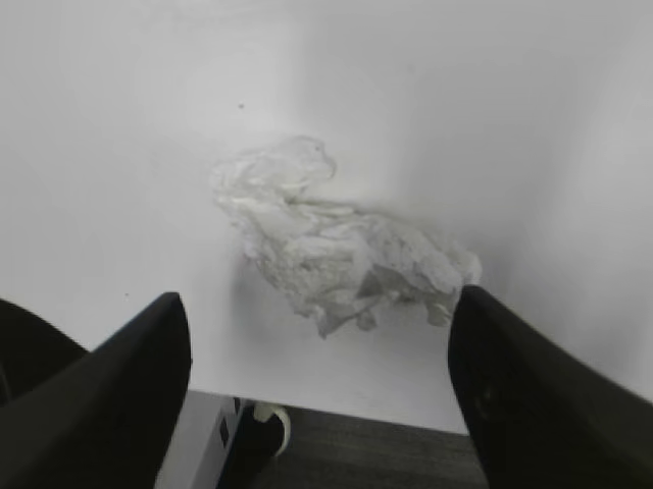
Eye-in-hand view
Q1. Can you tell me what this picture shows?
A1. A crumpled, whitish piece of what looks like tissue or thin plastic lies on a white surface, with two dark gripper fingers reaching in from the bottom and a dark floor visible beyond the edge.

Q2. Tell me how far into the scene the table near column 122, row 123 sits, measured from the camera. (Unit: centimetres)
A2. About 15.4 cm

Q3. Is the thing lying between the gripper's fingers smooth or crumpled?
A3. It is crumpled, with lots of wrinkles and folds.

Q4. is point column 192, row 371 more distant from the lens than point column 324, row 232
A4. Yes

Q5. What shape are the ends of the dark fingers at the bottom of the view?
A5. The ends of the dark fingers are rounded.

